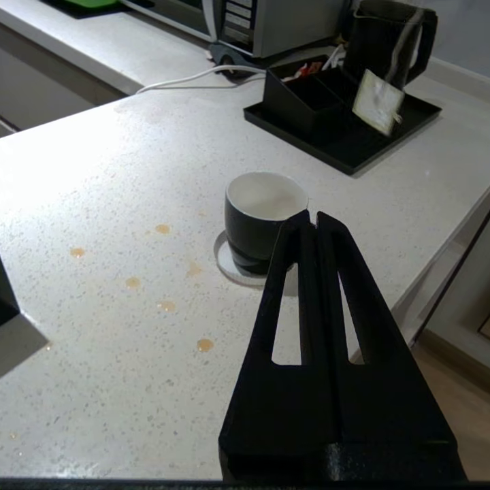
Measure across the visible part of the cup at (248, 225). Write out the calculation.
Physical span ≈ 10.8 cm
Opposite edges: (232, 253), (280, 174)
Apparent span = √((280 - 232)² + (253 - 174)²) = 92 px
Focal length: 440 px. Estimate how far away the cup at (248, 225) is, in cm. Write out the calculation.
Depth = focal length × physical span / apparent span = 440 × 10.8 / 92 = 51.7 cm
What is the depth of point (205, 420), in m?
0.400
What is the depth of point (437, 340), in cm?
150.6
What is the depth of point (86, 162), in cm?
65.9
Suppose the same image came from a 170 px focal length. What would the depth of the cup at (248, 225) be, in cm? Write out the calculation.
Depth = focal length × physical span / apparent span = 170 × 10.8 / 92 = 20.0 cm
